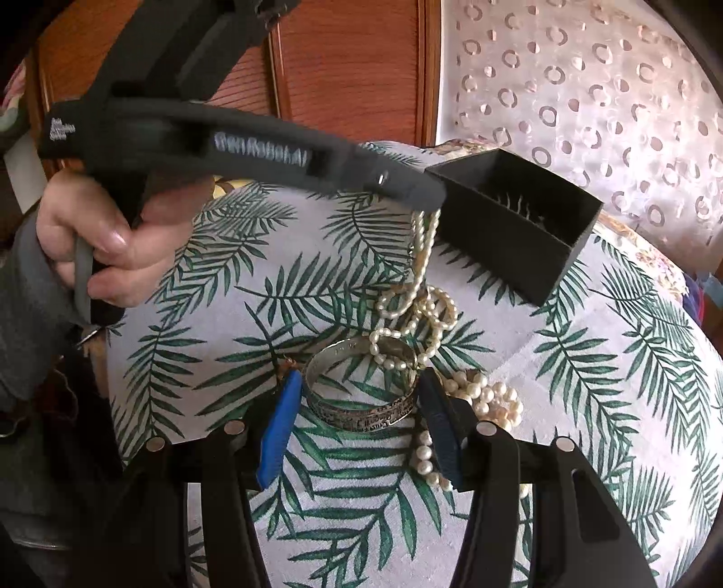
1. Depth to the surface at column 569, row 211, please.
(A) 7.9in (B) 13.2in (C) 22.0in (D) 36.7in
(A) 7.9in
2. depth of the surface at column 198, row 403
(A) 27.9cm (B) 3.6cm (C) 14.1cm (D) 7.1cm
(C) 14.1cm
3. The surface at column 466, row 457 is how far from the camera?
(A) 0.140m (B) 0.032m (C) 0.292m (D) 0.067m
(D) 0.067m
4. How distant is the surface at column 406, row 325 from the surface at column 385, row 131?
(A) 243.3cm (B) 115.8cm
(B) 115.8cm
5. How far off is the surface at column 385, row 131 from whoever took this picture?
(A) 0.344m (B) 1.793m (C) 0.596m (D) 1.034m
(D) 1.034m
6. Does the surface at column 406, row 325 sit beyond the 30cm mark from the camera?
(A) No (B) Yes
(A) No
